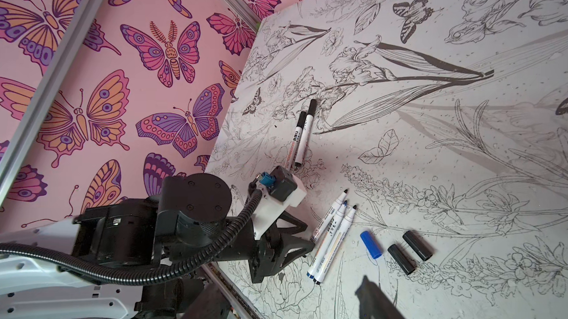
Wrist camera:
**Question:** If we cropped this photo down to only its left half, would the blue pen cap at [373, 249] still be in it?
**Answer:** no

**Question:** To close the horizontal gap between the black pen cap at [415, 243] and the gripper by moving only the black pen cap at [415, 243], should it be shifted left or right?
**Answer:** left

**Question:** Which word, right or left, makes 'the blue pen cap at [373, 249] is not to the ___ of the gripper' true from the camera's view?
**Answer:** left

